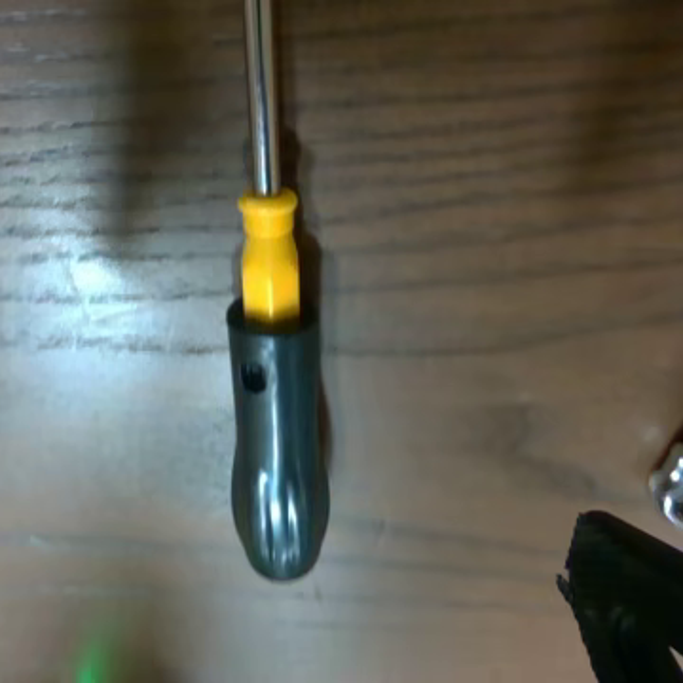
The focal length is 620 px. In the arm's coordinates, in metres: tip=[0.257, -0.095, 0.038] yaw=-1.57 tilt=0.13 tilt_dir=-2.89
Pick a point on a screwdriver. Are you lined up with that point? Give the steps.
Screwdriver: pixel (279, 477)
Spot straight below the gripper: (261, 418)
Error right in the image ≈ 0.004 m
Error up in the image ≈ -0.016 m
Image right, in the arm's axes = (cos(yaw), sin(yaw)) = (cos(-1.57), sin(-1.57)) = (0.001, -1.000)
Image up, in the arm's axes = (-sin(yaw), cos(yaw)) = (1.000, 0.001)
Move = error right × image right + error up × image up = 0.004 × (0.001, -1.000) + (-0.016) × (1.000, 0.001) = (-0.016, -0.004) m
Target = tip + move = (0.257, -0.095) + (-0.016, -0.004) = (0.241, -0.099) m
Distance to move = √((-0.016)² + (-0.004)²) = 0.016 m
Lined up (within 0.02 m)? 0.016 < 0.02, so yes
